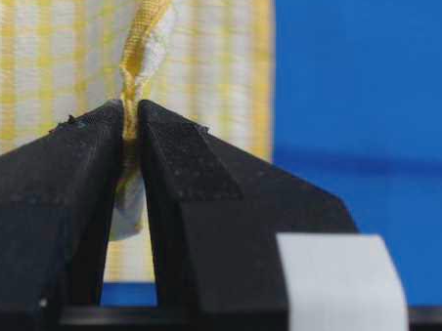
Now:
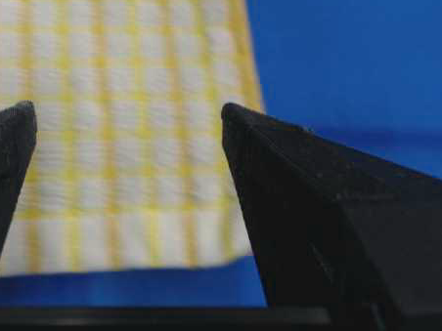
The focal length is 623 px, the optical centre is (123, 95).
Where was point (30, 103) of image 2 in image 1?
moved
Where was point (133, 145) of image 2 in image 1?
hidden
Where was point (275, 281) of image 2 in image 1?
on the gripper
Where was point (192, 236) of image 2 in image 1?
hidden
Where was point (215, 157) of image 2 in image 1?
hidden
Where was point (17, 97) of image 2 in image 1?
[70, 107]
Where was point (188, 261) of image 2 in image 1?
hidden
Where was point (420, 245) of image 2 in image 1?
on the gripper
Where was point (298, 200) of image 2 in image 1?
on the gripper
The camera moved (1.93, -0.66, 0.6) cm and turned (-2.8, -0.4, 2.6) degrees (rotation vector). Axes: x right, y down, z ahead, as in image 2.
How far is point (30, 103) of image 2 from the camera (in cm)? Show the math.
Match in image 1: it moved, so can't triangulate
Depth by eye ≈ 16.0 cm
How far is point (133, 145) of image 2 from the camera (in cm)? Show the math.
Match in image 1: hidden, so can't triangulate
Depth by eye ≈ 21.9 cm
